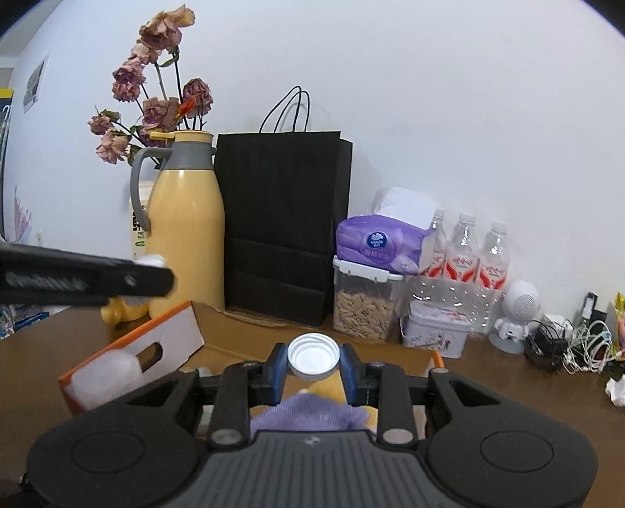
(1) Answer this for the image: the point at column 227, row 46 closer to the camera than the point at column 114, row 182?
Solution: yes
(2) Answer this for the image: the point at column 330, row 149 closer to the camera than the point at column 260, row 349?
Solution: no
(3) Answer this for the image: the point at column 91, row 320 closer to the camera than the point at column 285, row 66?
Solution: yes
(4) How far is the point at column 495, row 186 from me, looking through this camera? A rough figure will do.
Solution: 468mm
